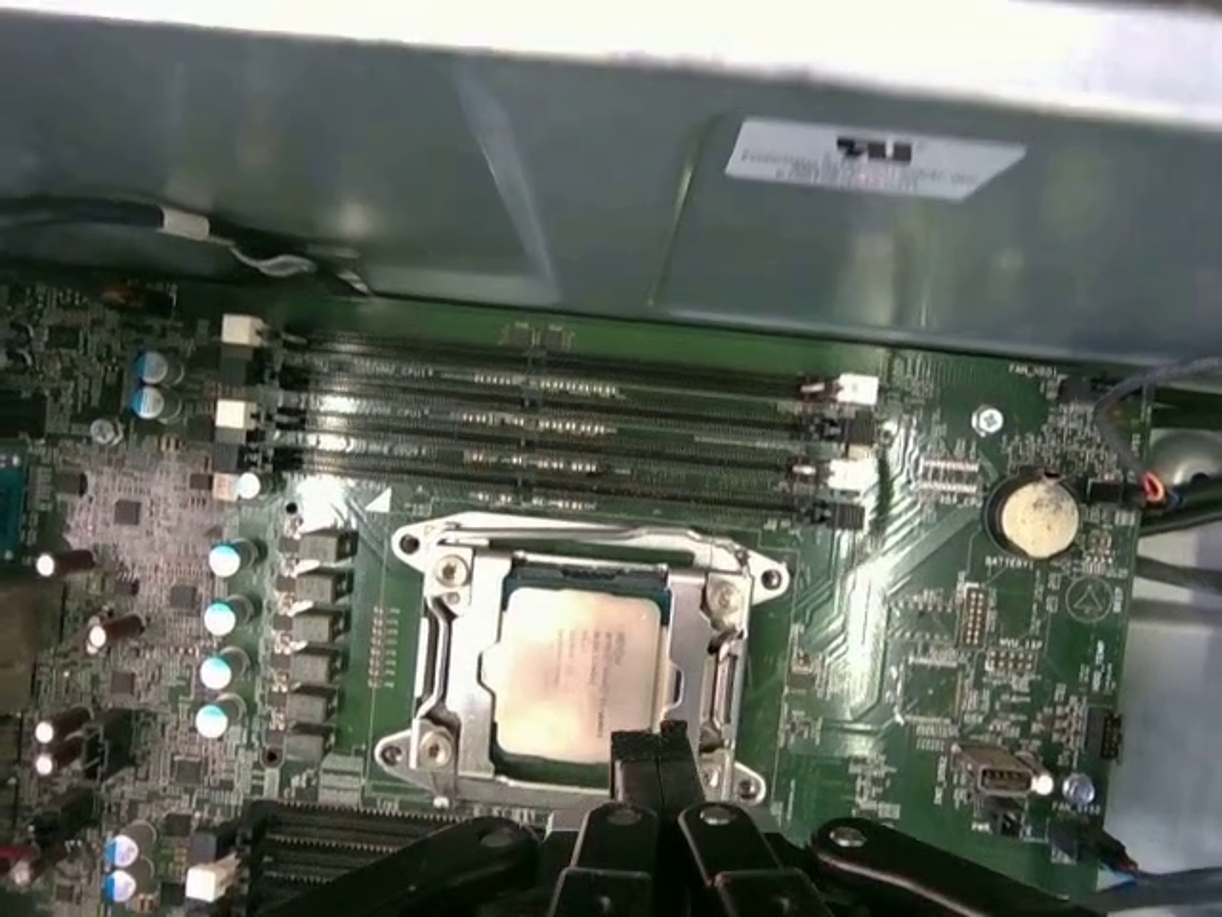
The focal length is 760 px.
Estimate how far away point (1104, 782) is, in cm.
19.9
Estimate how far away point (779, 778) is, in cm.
19.9
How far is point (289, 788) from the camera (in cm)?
19.9
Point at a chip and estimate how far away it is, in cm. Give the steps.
Pixel: (569, 673)
Edges: (481, 669), (656, 683)
Span in pixels = √((656 − 481)² + (683 − 669)²) = 176 px
Physical span ≈ 4.4 cm
Depth = focal length × physical span / span in pixels = 760 × 4.4 / 176 = 19.0 cm
